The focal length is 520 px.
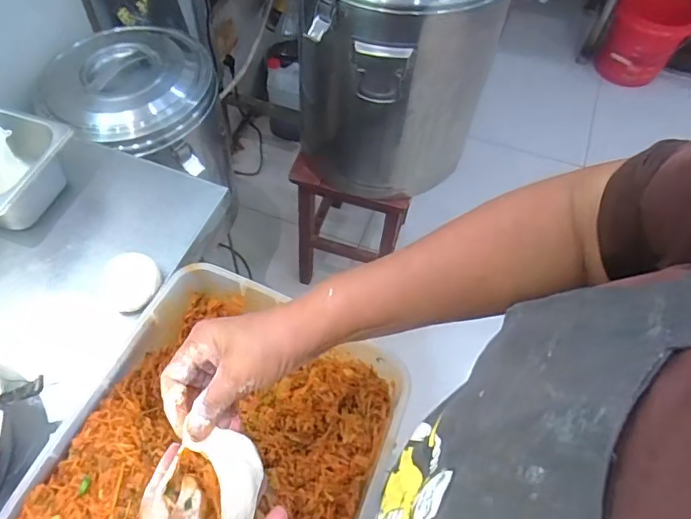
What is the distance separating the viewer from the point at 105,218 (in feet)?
2.27

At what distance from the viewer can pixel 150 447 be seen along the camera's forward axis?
485mm

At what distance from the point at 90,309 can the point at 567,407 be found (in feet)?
1.83

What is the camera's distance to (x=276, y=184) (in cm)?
164.9

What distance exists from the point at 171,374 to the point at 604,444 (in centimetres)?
26.8

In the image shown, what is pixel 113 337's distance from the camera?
1.928 ft

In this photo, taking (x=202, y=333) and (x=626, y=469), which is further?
(x=202, y=333)

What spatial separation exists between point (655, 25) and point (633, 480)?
6.299ft

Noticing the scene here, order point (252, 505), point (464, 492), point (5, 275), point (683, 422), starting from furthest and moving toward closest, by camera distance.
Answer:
point (5, 275), point (252, 505), point (464, 492), point (683, 422)

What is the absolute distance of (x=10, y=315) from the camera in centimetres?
59.9

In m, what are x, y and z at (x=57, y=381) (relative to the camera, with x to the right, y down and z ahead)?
(-0.326, 0.137, 0.559)

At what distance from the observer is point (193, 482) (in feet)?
1.04

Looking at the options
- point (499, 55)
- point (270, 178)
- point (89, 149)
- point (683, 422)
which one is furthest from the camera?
point (499, 55)

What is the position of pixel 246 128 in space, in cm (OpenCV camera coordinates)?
(-33.0, -42.9, 167.7)

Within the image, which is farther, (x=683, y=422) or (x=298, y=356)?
(x=298, y=356)

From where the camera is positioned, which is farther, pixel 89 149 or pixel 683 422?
pixel 89 149

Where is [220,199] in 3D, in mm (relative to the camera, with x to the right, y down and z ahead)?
(-176, -83, 709)

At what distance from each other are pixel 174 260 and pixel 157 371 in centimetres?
15.0

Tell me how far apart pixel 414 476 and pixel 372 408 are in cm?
23.8

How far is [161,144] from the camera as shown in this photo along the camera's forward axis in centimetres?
84.5

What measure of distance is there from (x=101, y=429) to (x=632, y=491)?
0.47 metres

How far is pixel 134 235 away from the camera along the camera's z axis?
67.6cm

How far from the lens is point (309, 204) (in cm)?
124.5
